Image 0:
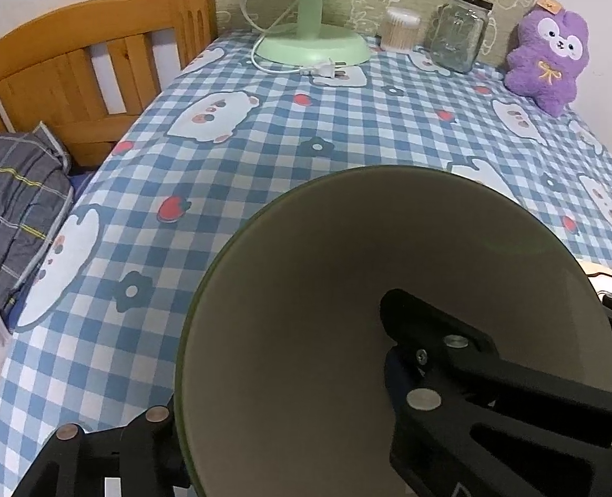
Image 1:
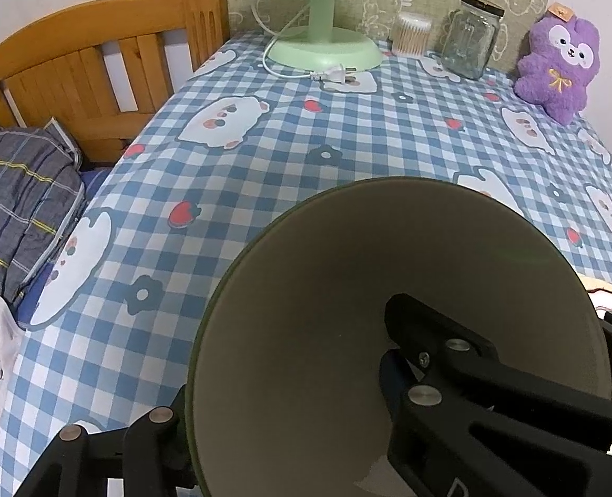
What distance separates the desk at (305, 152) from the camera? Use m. 0.276 m
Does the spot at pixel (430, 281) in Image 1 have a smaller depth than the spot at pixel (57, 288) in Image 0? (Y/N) Y
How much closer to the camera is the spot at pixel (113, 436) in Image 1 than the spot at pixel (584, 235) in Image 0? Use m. 0.173 m
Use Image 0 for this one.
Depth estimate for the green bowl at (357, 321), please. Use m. 0.113 m
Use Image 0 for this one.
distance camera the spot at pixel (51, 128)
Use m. 0.619 m
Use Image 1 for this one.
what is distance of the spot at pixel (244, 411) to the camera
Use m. 0.074 m
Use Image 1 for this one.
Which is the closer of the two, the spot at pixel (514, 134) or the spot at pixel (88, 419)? The spot at pixel (88, 419)
